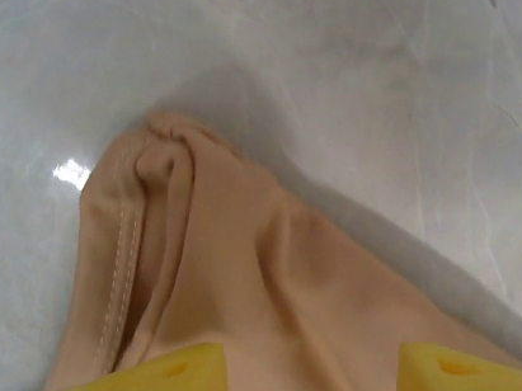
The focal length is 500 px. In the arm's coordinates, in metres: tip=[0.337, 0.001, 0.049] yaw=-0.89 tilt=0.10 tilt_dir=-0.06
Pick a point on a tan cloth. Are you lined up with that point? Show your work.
Tan cloth: pixel (197, 251)
Spot straight below the gripper: (304, 298)
Error right in the picture ≈ -0.022 m
Error up in the picture ≈ 0.014 m
Picture right, in the arm's axes = (cos(yaw), sin(yaw)) = (cos(-0.89), sin(-0.89)) = (0.629, -0.777)
Picture up, in the arm's axes = (-sin(yaw), cos(yaw)) = (0.777, 0.629)
Move = error right · picture right + error up · picture up = -0.022 · (0.629, -0.777) + 0.014 · (0.777, 0.629) = (-0.003, 0.026) m
New position = tip + move = (0.337, 0.001) + (-0.003, 0.026) = (0.334, 0.027) m
Length of the move = √((-0.003)² + 0.026²) = 0.026 m
Lined up (within 0.02 m)? 0.026 ≥ 0.02, so no
